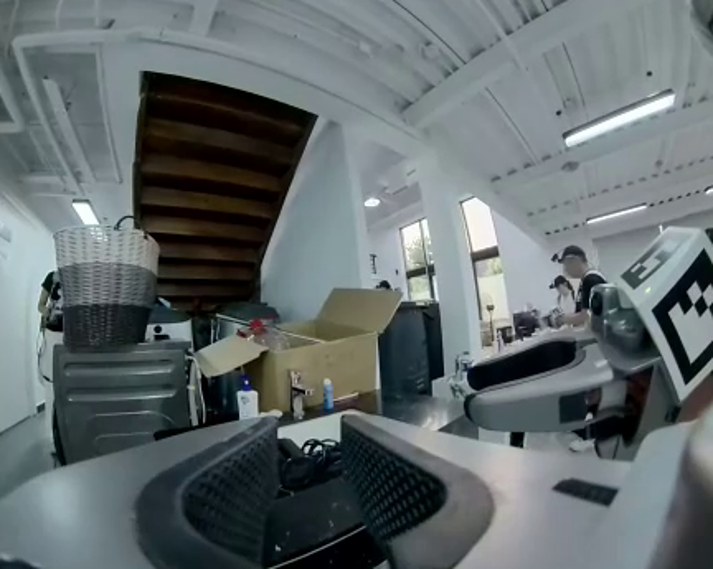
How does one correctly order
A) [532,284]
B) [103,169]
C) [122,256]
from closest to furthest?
[122,256] < [103,169] < [532,284]

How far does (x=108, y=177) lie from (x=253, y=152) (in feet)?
5.02

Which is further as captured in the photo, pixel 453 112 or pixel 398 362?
pixel 453 112

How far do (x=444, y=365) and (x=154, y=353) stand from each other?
1973 mm

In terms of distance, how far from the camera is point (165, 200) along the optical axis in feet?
5.18

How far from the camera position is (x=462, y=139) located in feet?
7.76

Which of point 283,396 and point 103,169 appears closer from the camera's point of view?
point 283,396

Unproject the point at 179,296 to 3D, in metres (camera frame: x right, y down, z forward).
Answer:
(-1.857, 0.108, 2.214)

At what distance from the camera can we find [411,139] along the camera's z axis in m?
1.98

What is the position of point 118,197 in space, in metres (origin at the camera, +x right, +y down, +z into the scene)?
(-2.456, -0.989, 1.839)

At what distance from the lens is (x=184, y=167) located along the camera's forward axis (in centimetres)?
151.2

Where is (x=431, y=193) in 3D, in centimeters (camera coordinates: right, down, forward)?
(66.6, -78.7, 213.8)

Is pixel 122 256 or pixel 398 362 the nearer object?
pixel 122 256

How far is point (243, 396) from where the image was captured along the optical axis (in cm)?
73.3

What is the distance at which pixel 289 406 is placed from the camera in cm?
89.0

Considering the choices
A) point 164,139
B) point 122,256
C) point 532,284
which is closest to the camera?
point 122,256

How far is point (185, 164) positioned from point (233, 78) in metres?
0.77

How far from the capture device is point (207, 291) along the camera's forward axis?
2.42 meters

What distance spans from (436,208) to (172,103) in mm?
2141

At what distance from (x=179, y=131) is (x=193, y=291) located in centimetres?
163.2

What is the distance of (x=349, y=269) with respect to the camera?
63.52 inches

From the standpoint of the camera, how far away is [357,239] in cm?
157.4

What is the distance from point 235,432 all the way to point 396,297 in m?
1.26
